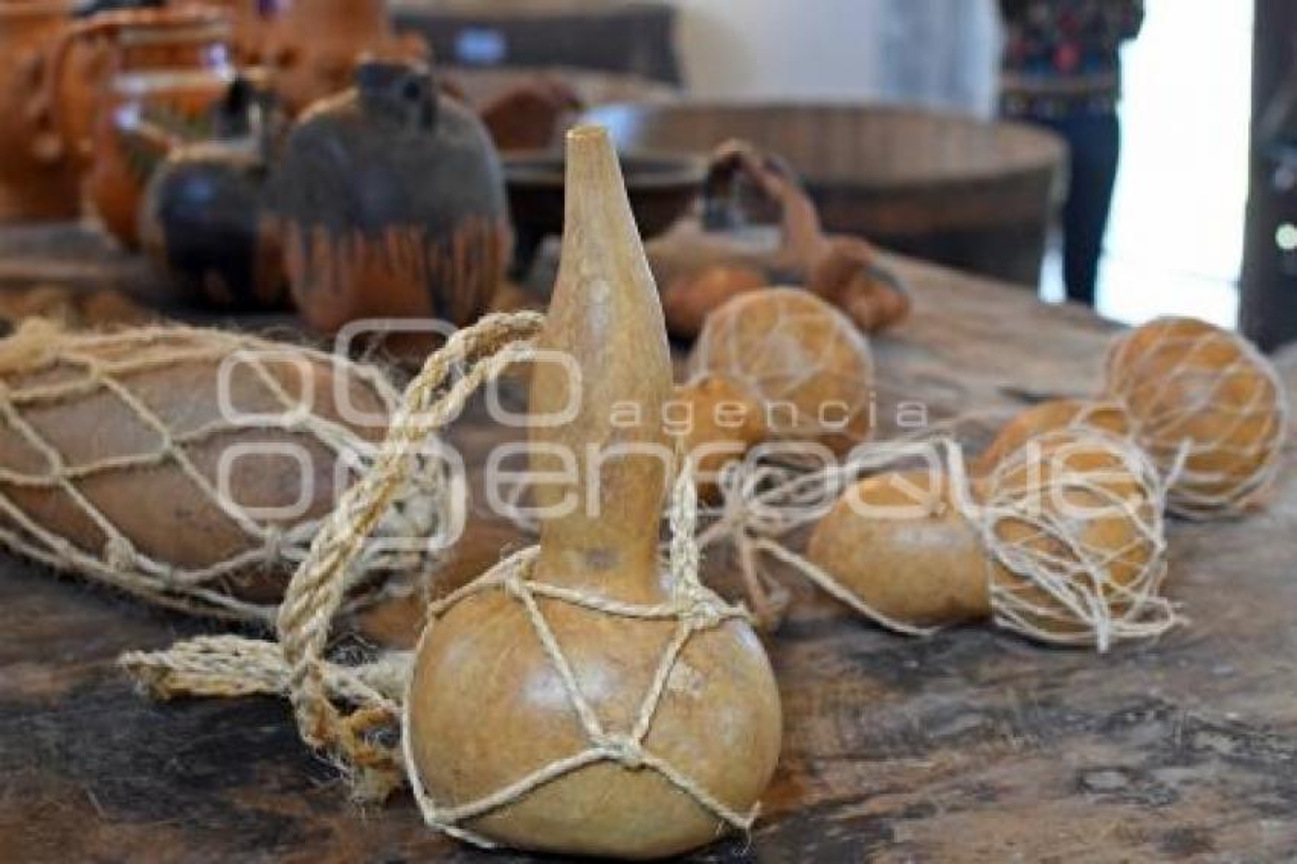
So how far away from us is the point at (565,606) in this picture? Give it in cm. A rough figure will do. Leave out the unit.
136

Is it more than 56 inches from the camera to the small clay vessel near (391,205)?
yes

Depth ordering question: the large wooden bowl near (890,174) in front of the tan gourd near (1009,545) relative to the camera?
no

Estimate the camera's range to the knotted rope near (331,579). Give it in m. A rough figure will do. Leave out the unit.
1.40

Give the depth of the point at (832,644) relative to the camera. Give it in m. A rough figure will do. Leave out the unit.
1.61

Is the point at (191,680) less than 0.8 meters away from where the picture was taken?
no

